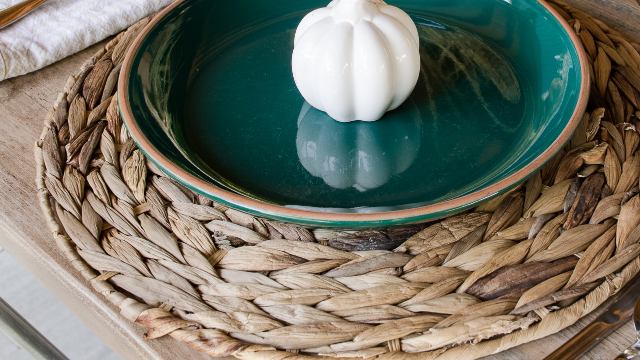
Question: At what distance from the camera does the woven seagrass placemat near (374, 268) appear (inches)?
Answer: 30.5 in

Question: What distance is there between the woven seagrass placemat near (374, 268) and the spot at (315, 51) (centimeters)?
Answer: 13.2 cm

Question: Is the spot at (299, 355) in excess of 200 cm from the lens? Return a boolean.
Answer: False

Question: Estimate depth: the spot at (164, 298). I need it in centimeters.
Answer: 76.4 cm

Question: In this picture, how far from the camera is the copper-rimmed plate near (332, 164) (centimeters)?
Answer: 82.1 cm

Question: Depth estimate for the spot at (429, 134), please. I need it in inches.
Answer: 33.2 in

